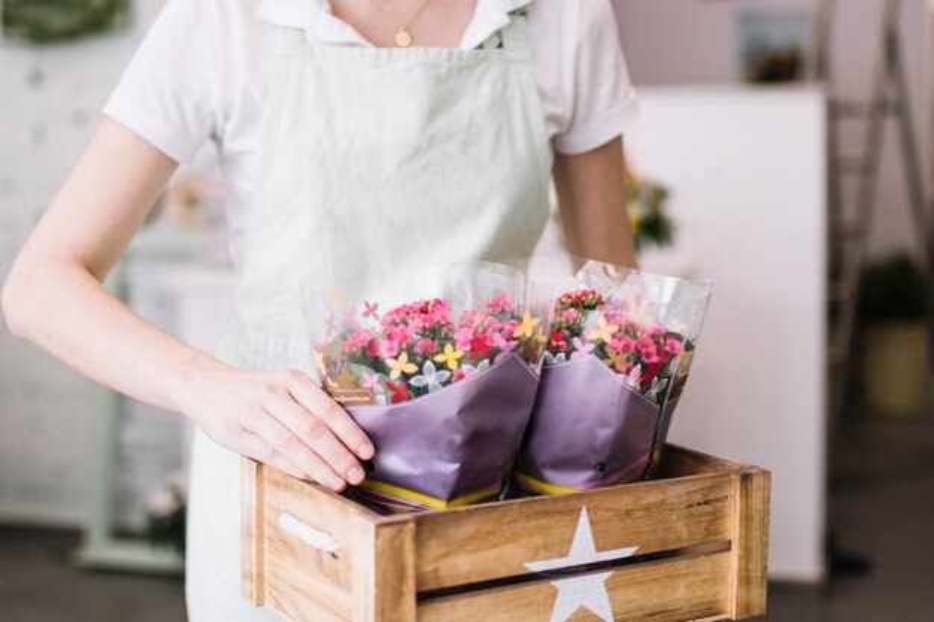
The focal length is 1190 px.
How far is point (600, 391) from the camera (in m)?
1.035
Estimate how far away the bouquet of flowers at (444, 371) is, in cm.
97.9
